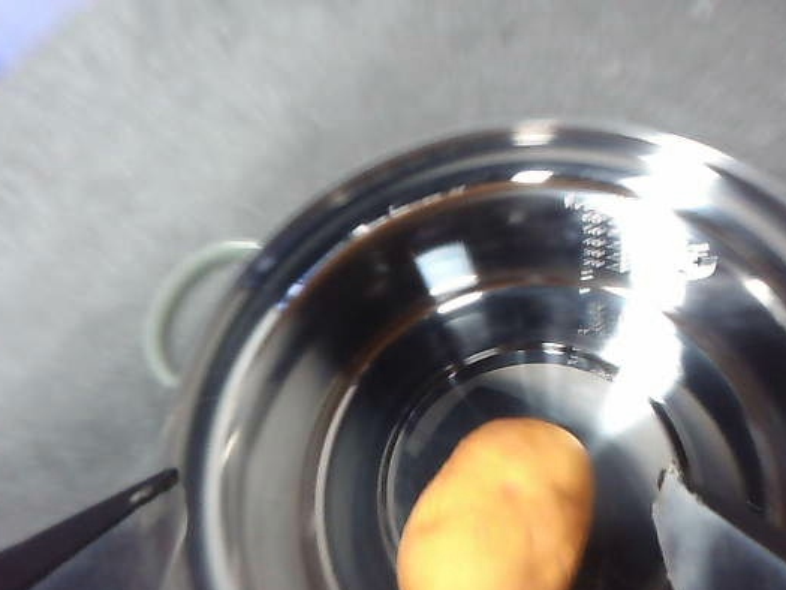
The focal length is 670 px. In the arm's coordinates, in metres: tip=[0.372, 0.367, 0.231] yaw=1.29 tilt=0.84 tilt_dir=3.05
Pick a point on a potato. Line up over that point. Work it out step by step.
Potato: at (499, 541)
Going straight down, the gripper lands at: (478, 565)
Offset right in the picture ≈ 0.007 m
Offset up in the picture ≈ 0.007 m
Picture right, in the arm's axes = (cos(yaw), sin(yaw)) = (cos(1.29), sin(1.29)) = (0.277, 0.961)
Picture up, in the arm's axes = (-sin(yaw), cos(yaw)) = (-0.961, 0.277)
Move = offset right × picture right + offset up × picture up = 0.007 × (0.277, 0.961) + 0.007 × (-0.961, 0.277) = (-0.005, 0.009) m
Goal = tip + move = (0.372, 0.367) + (-0.005, 0.009) = (0.367, 0.376) m
Length of the move = √((-0.005)² + 0.009²) = 0.010 m
Lined up before moving (within 0.02 m)? 0.010 < 0.02, so yes
